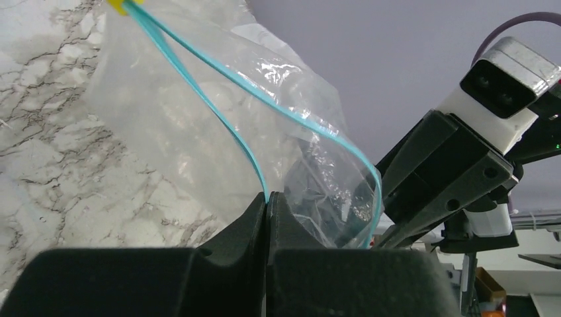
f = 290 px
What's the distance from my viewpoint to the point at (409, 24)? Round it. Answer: approx. 62 cm
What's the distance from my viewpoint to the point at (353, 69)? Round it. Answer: approx. 71 cm
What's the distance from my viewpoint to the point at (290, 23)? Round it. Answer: approx. 70 cm
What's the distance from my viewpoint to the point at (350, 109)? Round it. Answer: approx. 75 cm
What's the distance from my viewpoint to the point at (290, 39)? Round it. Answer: approx. 72 cm
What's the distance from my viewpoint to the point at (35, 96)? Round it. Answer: approx. 27 cm
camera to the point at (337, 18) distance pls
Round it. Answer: approx. 67 cm
